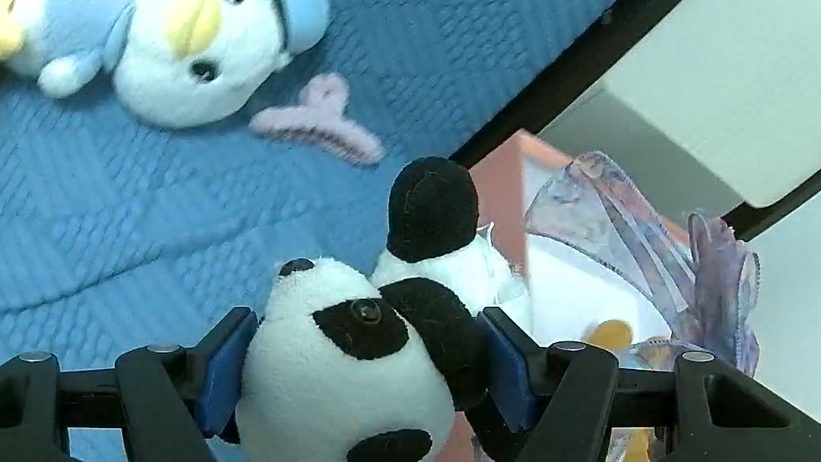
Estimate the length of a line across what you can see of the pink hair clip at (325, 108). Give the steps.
True size ≈ 6.1 cm
Opposite edges: (315, 144), (336, 73)
Size in the image = √((336 - 315)² + (144 - 73)²) = 74 px
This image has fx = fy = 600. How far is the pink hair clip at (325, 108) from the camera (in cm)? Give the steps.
Depth = focal length × true size / size in the image = 600 × 6.1 / 74 = 49.5 cm
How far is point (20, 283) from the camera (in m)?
0.322
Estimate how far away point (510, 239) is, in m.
0.414
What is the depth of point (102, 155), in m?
0.388
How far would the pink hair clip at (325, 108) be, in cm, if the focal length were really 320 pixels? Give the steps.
Depth = focal length × true size / size in the image = 320 × 6.1 / 74 = 26.4 cm
